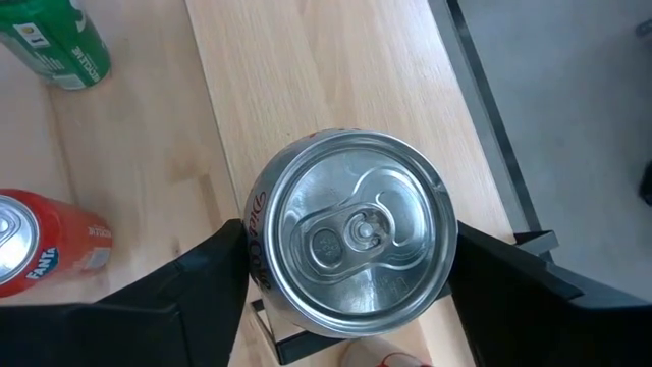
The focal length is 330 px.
As viewed by the camera, the green can at pixel 56,41 sits, relative to the gripper fingers, on the left.
Along the image's vertical axis, the green can at pixel 56,41 is displaced from the red Fanta can at pixel 46,250 in this direction: up.
In order to be centred horizontally, the red Fanta can at pixel 46,250 would have to be shifted to the right.
